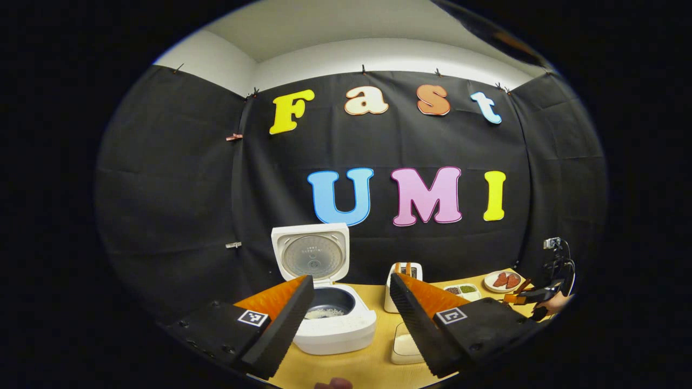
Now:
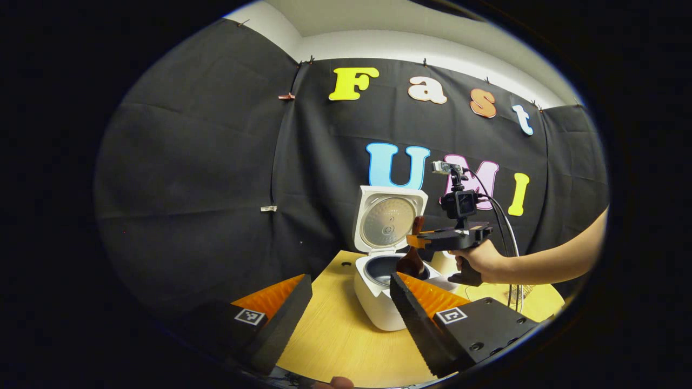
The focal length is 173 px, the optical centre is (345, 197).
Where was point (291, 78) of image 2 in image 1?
[237, 116]
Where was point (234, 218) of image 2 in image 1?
[204, 256]
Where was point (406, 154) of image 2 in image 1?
[347, 179]
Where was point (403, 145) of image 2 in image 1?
[344, 169]
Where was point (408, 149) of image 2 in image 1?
[350, 173]
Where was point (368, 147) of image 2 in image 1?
[309, 178]
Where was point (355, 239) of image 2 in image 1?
[284, 276]
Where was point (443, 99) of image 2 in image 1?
[384, 107]
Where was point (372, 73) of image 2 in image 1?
[307, 96]
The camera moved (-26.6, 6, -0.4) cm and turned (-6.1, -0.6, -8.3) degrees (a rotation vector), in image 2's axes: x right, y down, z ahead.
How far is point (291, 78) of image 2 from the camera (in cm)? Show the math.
Same point in image 1: (237, 116)
Lens distortion: too large to triangulate
Estimated depth ≈ 81.7 cm
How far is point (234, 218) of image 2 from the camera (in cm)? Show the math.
Same point in image 1: (204, 256)
Lens distortion: too large to triangulate
Estimated depth ≈ 66.9 cm
